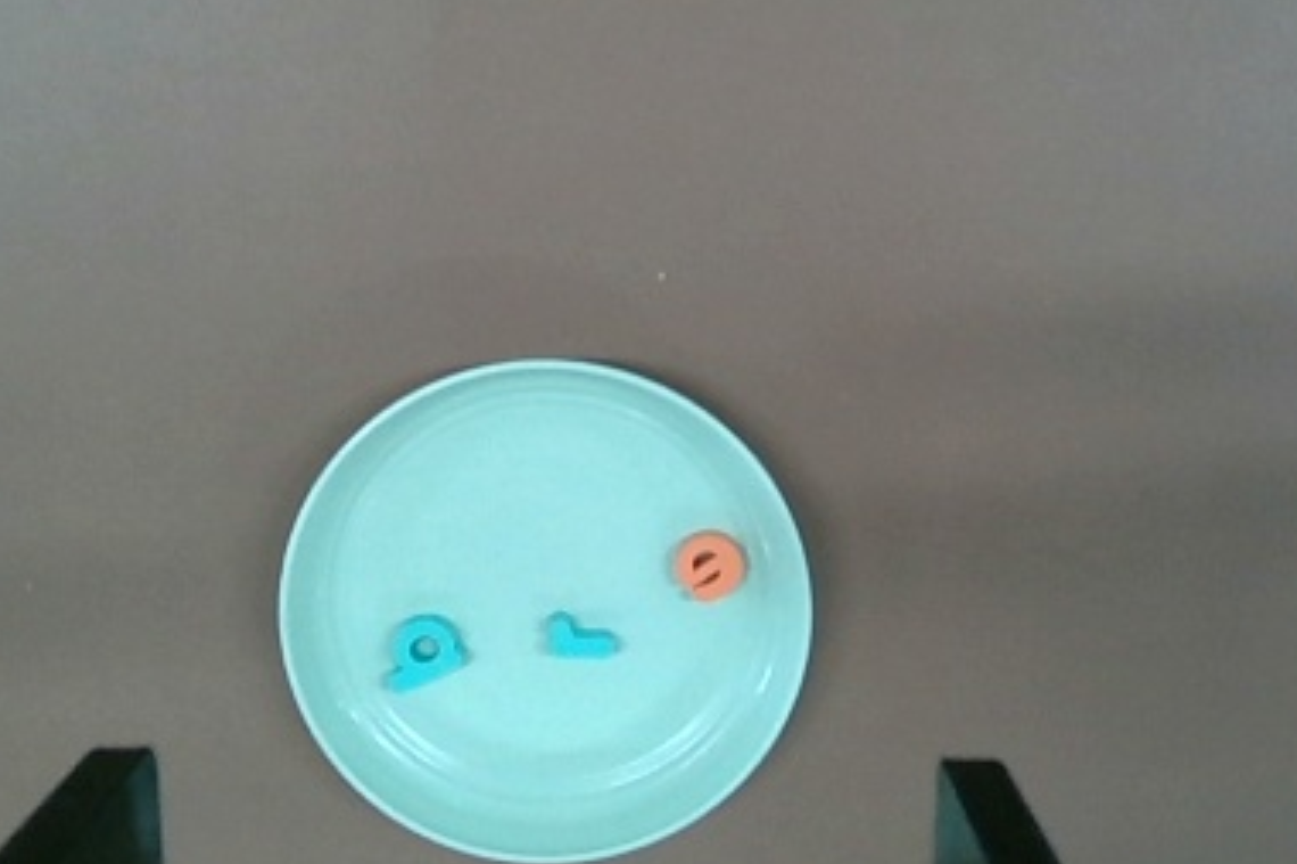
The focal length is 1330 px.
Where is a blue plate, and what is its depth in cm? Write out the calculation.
Location: (513, 677)
Opposite edges: (362, 429), (727, 794)
Span in the image = sqrt((727 - 362)^2 + (794 - 429)^2) = 516 px
Real span: about 19.7 cm
Depth = focal length * real span / span in the image = 1330 * 19.7 / 516 = 50.8 cm
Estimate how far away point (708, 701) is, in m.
0.52
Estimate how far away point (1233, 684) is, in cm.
52.6
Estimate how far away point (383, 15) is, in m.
0.48
